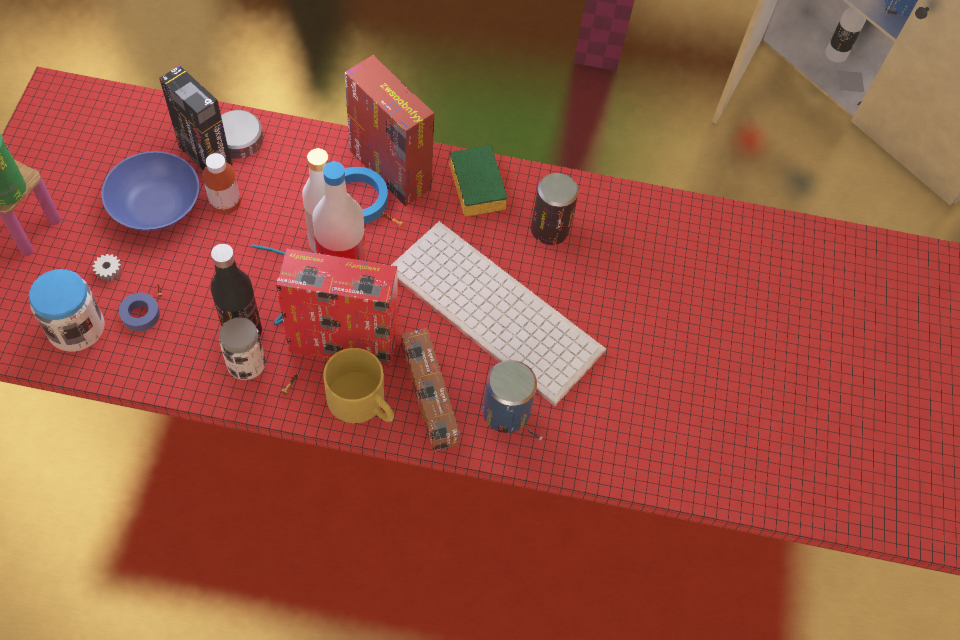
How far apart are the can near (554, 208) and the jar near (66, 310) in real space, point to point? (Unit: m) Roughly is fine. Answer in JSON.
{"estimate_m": 0.8}
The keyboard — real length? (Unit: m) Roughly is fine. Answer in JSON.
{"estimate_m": 0.4}
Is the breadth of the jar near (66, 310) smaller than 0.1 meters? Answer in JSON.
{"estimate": true}
